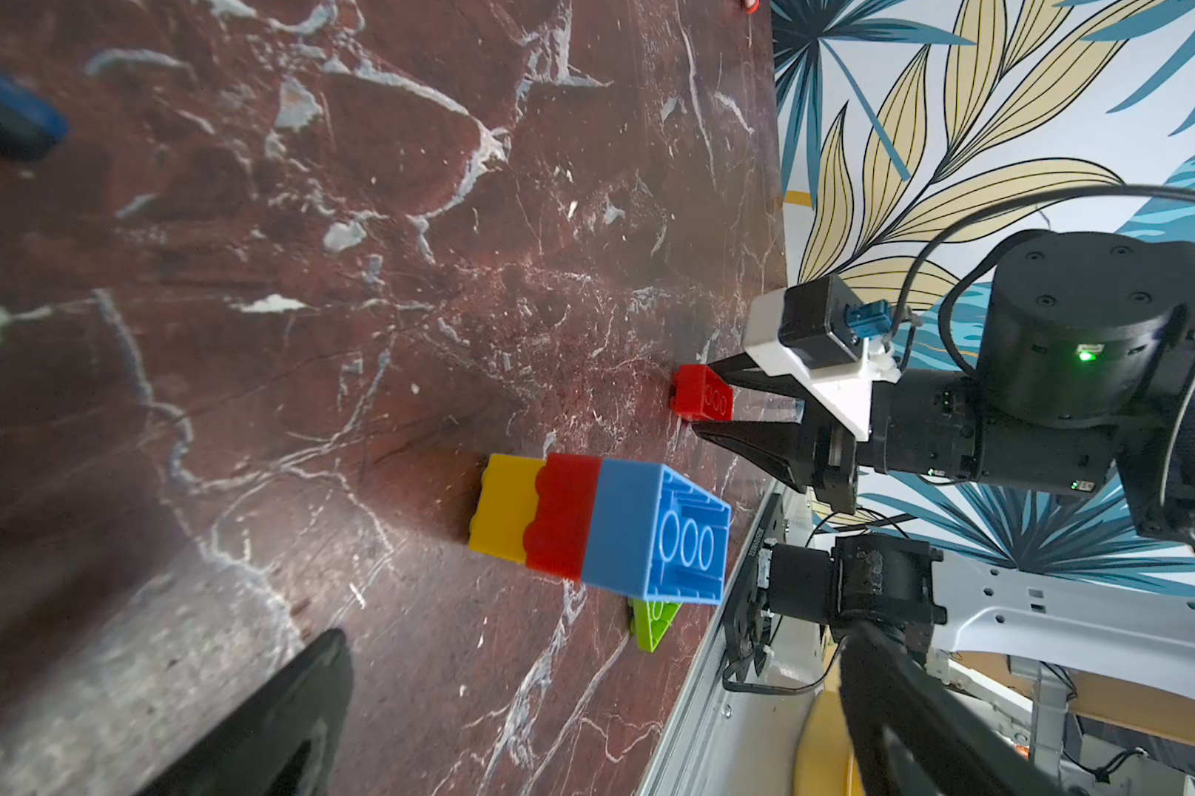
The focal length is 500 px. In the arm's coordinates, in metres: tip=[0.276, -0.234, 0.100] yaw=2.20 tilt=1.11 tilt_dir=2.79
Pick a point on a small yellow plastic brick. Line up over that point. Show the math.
Small yellow plastic brick: pixel (506, 509)
Where the gripper would land: (335, 568)
Offset right in the picture ≈ 0.046 m
Offset up in the picture ≈ 0.009 m
Picture right, in the arm's axes = (cos(yaw), sin(yaw)) = (cos(2.20), sin(2.20)) = (-0.589, 0.808)
Picture up, in the arm's axes = (-sin(yaw), cos(yaw)) = (-0.808, -0.589)
Move = offset right * picture right + offset up * picture up = 0.046 * (-0.589, 0.808) + 0.009 * (-0.808, -0.589) = (-0.034, 0.032) m
Goal = tip + move = (0.276, -0.234) + (-0.034, 0.032) = (0.242, -0.202) m
Length of the move = sqrt((-0.034)^2 + 0.032^2) = 0.047 m
Already lined up (within 0.02 m)? 0.047 >= 0.02, so no
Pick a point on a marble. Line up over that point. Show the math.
Marble: pixel (378, 244)
Where the gripper would land: (335, 568)
Offset right in the picture ≈ 0.011 m
Offset up in the picture ≈ 0.088 m
Picture right, in the arm's axes = (cos(yaw), sin(yaw)) = (cos(2.20), sin(2.20)) = (-0.589, 0.808)
Picture up, in the arm's axes = (-sin(yaw), cos(yaw)) = (-0.808, -0.589)
Move = offset right * picture right + offset up * picture up = 0.011 * (-0.589, 0.808) + 0.088 * (-0.808, -0.589) = (-0.078, -0.043) m
Goal = tip + move = (0.276, -0.234) + (-0.078, -0.043) = (0.198, -0.277) m
Length of the move = sqrt((-0.078)^2 + (-0.043)^2) = 0.089 m
Already lined up (within 0.02 m)? 0.089 >= 0.02, so no
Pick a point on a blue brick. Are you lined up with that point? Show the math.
Blue brick: pixel (659, 534)
Where the gripper would land: (335, 568)
Offset right in the picture ≈ 0.041 m
Offset up in the picture ≈ 0.009 m
Picture right, in the arm's axes = (cos(yaw), sin(yaw)) = (cos(2.20), sin(2.20)) = (-0.589, 0.808)
Picture up, in the arm's axes = (-sin(yaw), cos(yaw)) = (-0.808, -0.589)
Move = offset right * picture right + offset up * picture up = 0.041 * (-0.589, 0.808) + 0.009 * (-0.808, -0.589) = (-0.031, 0.028) m
Goal = tip + move = (0.276, -0.234) + (-0.031, 0.028) = (0.245, -0.206) m
Length of the move = sqrt((-0.031)^2 + 0.028^2) = 0.042 m
Lined up (within 0.02 m)? 0.042 >= 0.02, so no
